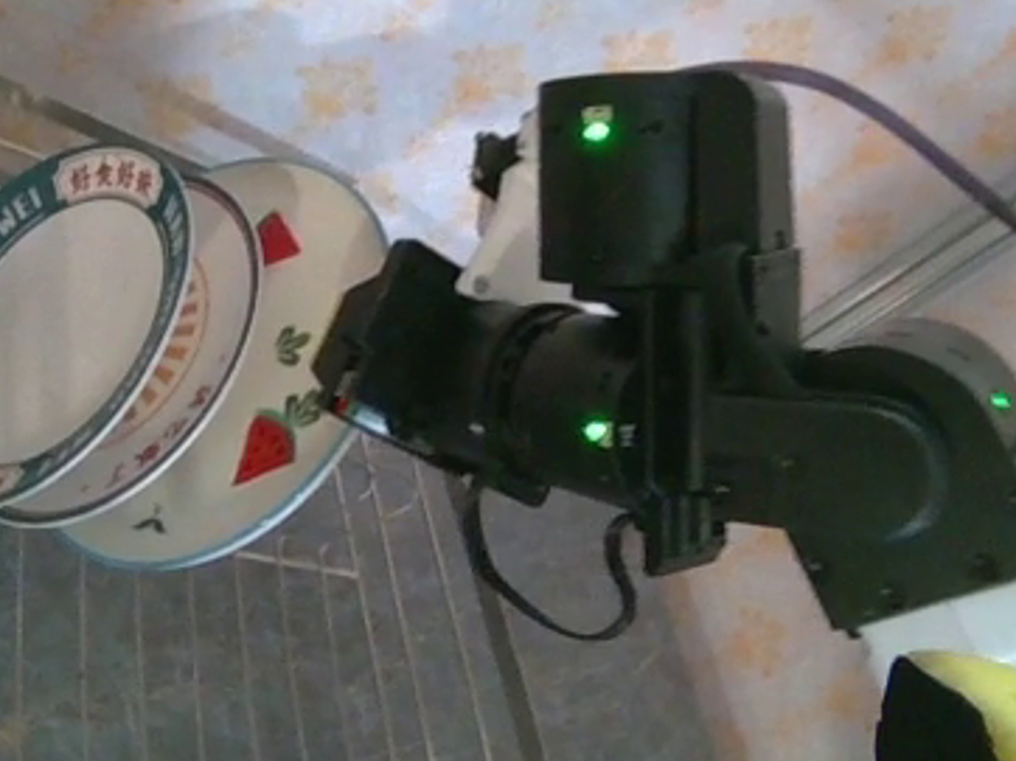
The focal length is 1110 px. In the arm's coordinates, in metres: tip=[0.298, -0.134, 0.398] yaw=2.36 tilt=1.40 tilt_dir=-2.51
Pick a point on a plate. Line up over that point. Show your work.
Plate: at (268, 445)
Going straight down, the gripper lands: below the image
Gap right in the image ≈ 0.120 m
Gap up in the image ≈ 0.263 m
Image right, in the arm's axes = (cos(yaw), sin(yaw)) = (cos(2.36), sin(2.36)) = (-0.710, 0.704)
Image up, in the arm's axes = (-sin(yaw), cos(yaw)) = (-0.704, -0.710)
Move = gap right × image right + gap up × image up = 0.120 × (-0.710, 0.704) + 0.263 × (-0.704, -0.710) = (-0.270, -0.102) m
New position = tip + move = (0.298, -0.134) + (-0.270, -0.102) = (0.028, -0.236) m
Length of the move = √((-0.270)² + (-0.102)²) = 0.289 m
Lined up before the move (within 0.02 m)? 0.289 ≥ 0.02, so no
